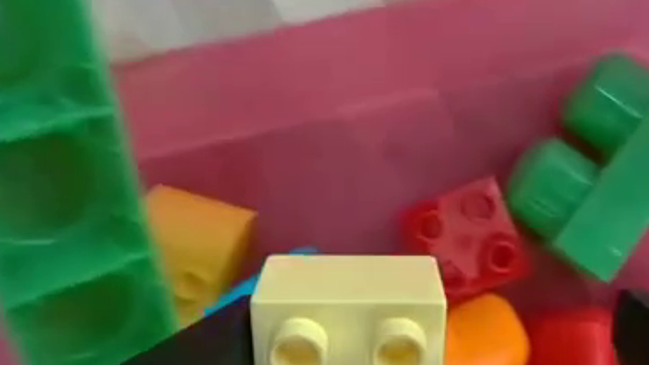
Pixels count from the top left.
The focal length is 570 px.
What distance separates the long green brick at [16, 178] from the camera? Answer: about 12.2 cm
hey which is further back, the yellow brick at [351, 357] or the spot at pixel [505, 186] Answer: the spot at pixel [505, 186]
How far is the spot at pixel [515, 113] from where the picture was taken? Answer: about 19.4 cm
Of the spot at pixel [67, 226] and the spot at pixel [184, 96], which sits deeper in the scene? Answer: the spot at pixel [184, 96]
